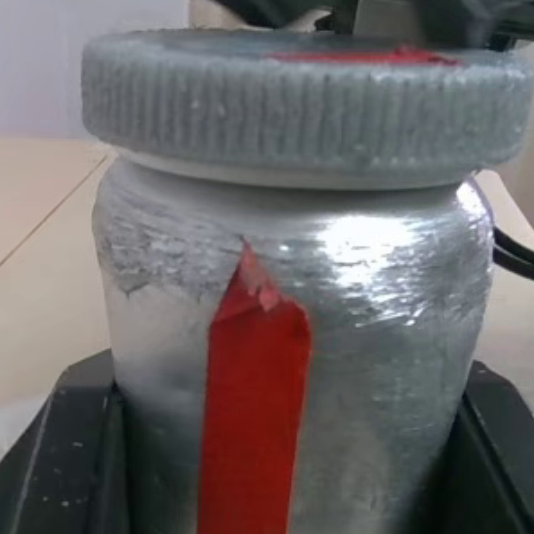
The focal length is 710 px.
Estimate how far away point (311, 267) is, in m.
0.061
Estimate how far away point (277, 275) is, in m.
0.061
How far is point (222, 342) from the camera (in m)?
0.061
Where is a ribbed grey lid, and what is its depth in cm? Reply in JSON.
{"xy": [263, 101], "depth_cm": 5.8}
